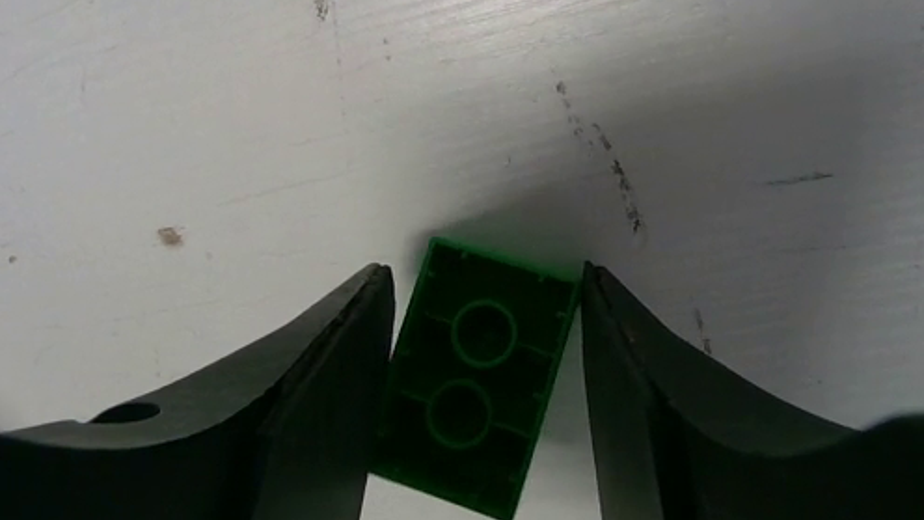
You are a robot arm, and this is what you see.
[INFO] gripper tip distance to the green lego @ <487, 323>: 12 millimeters.
